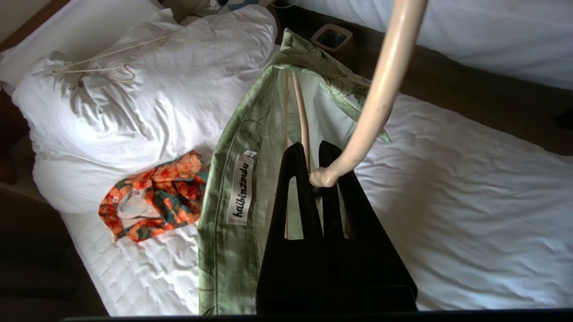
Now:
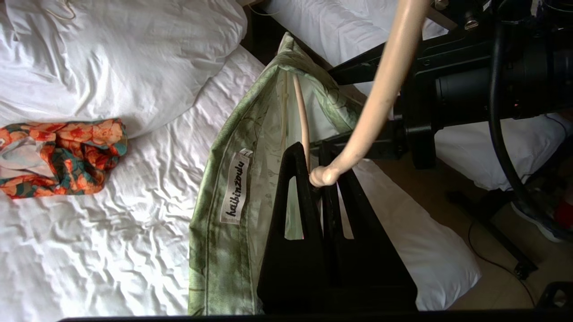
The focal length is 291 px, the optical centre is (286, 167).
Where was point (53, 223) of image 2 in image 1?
[172, 255]
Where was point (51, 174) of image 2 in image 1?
[158, 215]
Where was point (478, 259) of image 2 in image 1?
out of view
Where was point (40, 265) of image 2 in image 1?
[174, 292]
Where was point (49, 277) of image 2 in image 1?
[183, 300]
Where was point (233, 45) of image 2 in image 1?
[269, 46]
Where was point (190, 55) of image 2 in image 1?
[234, 71]
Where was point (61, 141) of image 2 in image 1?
[156, 184]
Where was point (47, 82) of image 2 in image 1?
[131, 138]
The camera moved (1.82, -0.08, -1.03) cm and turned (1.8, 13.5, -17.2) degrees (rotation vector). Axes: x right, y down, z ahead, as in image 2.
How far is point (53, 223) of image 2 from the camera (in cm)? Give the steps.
Same point in image 1: (172, 255)
Lens distortion: small
Corrected for the turn = (172, 255) rotated by (-1.8, -13.5, 17.2) degrees = (55, 224)
Disparity in x = 55 - 53 = 2 px, too small to triangulate
Depth by eye ~ 84.9 cm
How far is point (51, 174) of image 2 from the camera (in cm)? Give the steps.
Same point in image 1: (158, 215)
Lens distortion: small
Corrected for the turn = (158, 215) rotated by (-1.8, -13.5, 17.2) degrees = (53, 175)
Disparity in x = 53 - 51 = 2 px, too small to triangulate
Depth by eye ~ 88.4 cm
